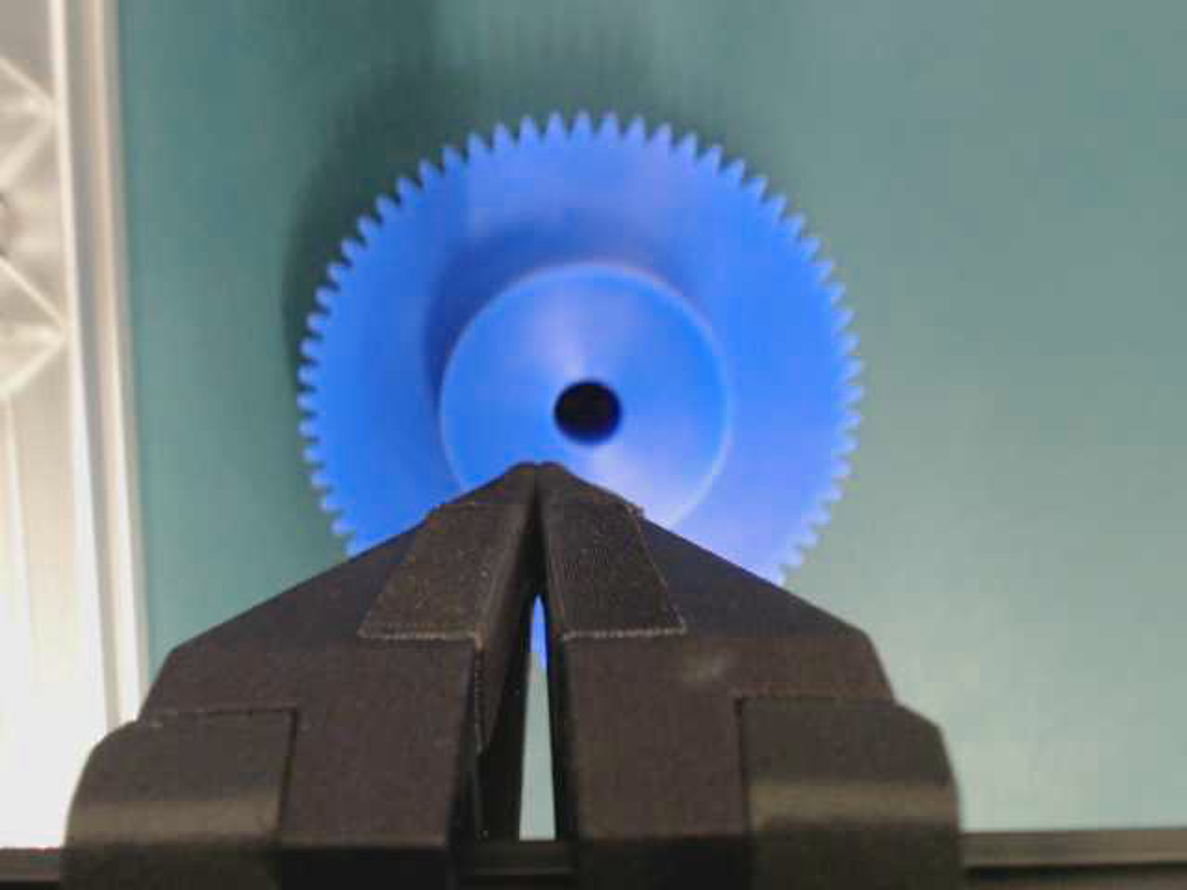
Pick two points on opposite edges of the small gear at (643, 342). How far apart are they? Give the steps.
Real size ≈ 9.9 cm
Opposite edges: (308, 322), (852, 356)
Size in the image = √((852 − 308)² + (356 − 322)²) = 545 px
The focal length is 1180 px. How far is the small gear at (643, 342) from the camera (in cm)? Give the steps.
Distance from the camera = focal length × real size ÷ size in the image = 1180 × 9.9 ÷ 545 = 21.4 cm
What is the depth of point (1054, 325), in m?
0.232
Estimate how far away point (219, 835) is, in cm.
7.5
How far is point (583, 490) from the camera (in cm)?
14.5
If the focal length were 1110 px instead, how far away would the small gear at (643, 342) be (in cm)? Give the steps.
Distance from the camera = focal length × real size ÷ size in the image = 1110 × 9.9 ÷ 545 = 20.2 cm
